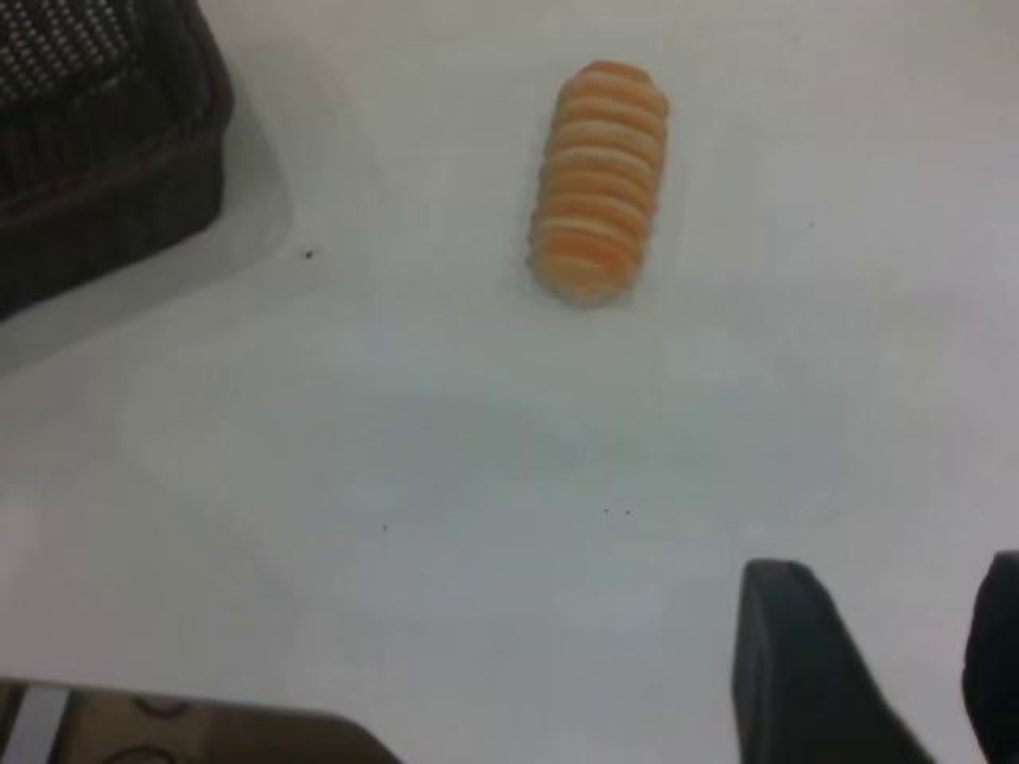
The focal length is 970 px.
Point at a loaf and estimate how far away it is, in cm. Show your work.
Location: (597, 179)
Edge pixels: (541, 173), (658, 193)
Apparent span = √((658 − 541)² + (193 − 173)²) = 119 px
Actual span ≈ 6.3 cm
Depth = focal length × actual span ÷ apparent span = 970 × 6.3 ÷ 119 = 51.4 cm
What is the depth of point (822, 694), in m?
0.092
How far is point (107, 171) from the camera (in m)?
0.465
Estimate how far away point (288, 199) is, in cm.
56.0
